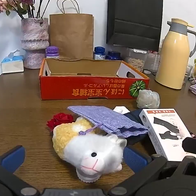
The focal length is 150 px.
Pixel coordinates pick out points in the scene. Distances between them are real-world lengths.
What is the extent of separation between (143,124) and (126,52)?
0.531 meters

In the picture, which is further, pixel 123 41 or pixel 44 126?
pixel 123 41

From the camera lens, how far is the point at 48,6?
2.071ft

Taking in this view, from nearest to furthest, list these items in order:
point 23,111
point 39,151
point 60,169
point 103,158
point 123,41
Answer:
point 103,158 < point 60,169 < point 39,151 < point 23,111 < point 123,41

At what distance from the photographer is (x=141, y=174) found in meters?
0.071

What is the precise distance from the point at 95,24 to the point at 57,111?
55.5cm

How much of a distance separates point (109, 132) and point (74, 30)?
0.583 meters

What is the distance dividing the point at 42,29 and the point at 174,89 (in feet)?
2.070

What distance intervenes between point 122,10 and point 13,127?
64.9 cm

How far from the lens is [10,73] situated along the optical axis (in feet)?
1.925

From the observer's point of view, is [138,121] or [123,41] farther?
[123,41]

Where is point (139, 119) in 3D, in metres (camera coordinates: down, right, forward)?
(0.044, 0.086, 0.307)

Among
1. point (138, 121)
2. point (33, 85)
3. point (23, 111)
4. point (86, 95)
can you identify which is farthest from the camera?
point (33, 85)

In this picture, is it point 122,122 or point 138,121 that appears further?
point 138,121

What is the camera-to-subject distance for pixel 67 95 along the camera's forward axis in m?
0.414

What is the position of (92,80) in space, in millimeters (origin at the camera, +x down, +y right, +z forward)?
(-48, -13, 408)

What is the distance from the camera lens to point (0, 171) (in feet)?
0.206

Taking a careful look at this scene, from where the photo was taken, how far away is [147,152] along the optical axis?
10.77 inches

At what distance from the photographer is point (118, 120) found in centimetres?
24.5

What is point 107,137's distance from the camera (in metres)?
0.200

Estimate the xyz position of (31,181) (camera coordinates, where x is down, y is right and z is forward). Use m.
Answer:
(0.122, -0.093, 0.184)

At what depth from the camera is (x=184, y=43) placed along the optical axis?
560 mm

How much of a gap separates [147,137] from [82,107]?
0.508ft
